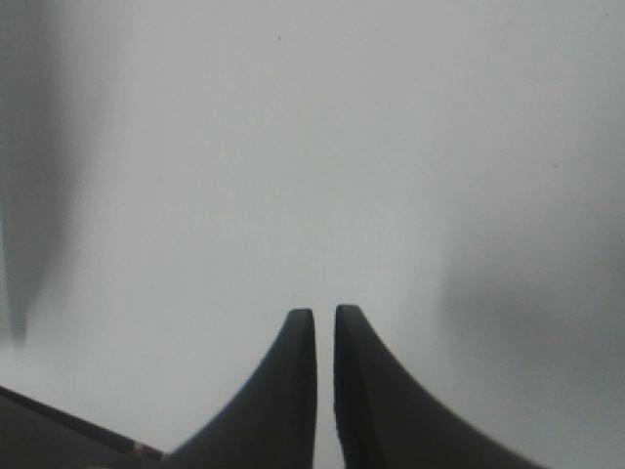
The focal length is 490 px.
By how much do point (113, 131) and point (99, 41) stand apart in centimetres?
5.6

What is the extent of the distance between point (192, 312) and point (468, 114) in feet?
0.514

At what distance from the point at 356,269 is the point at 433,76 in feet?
0.285

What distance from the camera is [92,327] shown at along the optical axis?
0.266 m

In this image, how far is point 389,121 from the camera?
210 millimetres

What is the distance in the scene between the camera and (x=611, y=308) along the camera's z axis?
0.173 m

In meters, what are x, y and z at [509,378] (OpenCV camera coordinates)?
(0.073, 0.060, 0.183)

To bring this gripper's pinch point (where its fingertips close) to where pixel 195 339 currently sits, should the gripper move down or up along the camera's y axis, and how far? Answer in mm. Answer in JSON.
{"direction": "down", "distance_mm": 29}

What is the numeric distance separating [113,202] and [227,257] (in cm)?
8.1

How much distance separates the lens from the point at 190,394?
0.778ft

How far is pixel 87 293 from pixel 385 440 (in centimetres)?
24.3

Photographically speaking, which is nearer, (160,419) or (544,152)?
(544,152)

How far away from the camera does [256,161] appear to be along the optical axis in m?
0.232

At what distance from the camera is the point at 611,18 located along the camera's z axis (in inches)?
7.27

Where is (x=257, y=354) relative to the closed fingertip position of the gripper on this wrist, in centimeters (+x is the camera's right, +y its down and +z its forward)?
(-2.6, 3.2, 10.6)

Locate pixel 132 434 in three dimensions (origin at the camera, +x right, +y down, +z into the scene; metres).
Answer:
(-0.091, 0.110, 0.248)

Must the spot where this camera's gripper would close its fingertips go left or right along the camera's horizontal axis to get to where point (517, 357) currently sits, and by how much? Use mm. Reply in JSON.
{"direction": "right", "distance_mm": 76}

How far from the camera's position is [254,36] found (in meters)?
0.239

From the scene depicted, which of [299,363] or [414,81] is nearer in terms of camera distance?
[299,363]

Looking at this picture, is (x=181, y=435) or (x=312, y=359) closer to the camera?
(x=312, y=359)

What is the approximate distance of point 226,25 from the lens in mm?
247

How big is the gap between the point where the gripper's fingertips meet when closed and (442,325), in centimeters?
9.0

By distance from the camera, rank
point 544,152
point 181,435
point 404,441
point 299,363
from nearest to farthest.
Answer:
point 404,441 → point 299,363 → point 544,152 → point 181,435

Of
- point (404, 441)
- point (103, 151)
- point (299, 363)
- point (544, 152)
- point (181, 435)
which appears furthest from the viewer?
point (103, 151)

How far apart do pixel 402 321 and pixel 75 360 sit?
7.21 inches

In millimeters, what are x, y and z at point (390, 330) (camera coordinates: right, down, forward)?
(32, 47, 201)

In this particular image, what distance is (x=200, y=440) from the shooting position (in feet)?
0.211
